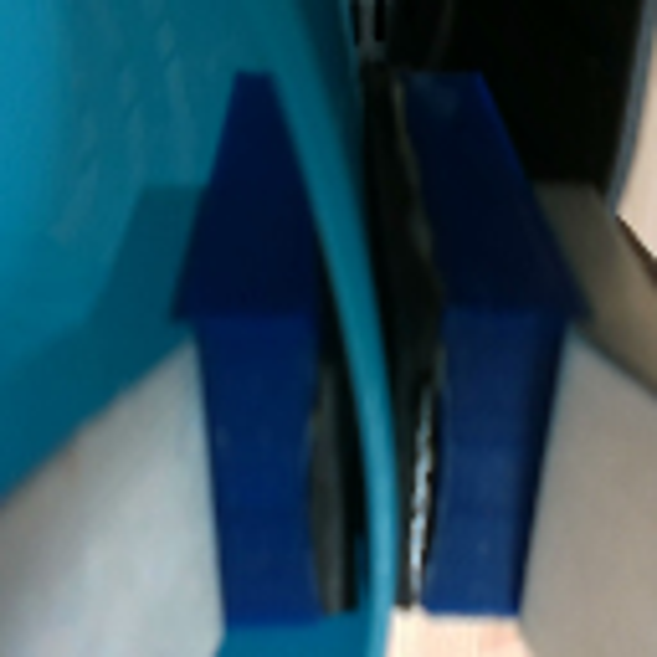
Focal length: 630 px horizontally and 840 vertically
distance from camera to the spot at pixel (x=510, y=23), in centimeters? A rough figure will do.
Looks like 28 centimeters.

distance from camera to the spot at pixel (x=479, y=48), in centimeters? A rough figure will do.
Looks like 28 centimeters.

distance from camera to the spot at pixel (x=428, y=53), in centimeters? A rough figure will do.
Looks like 28 centimeters.

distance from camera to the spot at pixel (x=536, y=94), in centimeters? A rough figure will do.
Looks like 29 centimeters.

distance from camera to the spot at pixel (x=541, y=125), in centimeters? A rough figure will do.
Looks like 29 centimeters.

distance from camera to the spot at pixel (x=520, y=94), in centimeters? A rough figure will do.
Looks like 29 centimeters.

